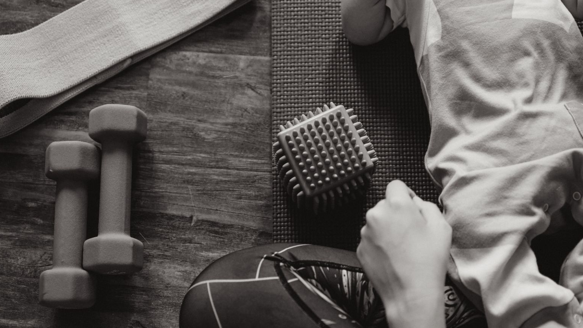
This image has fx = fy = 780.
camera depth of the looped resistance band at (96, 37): 86.6 cm
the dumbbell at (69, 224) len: 16.9 cm
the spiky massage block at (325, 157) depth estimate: 76.2 cm
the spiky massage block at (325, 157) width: 10.2 cm
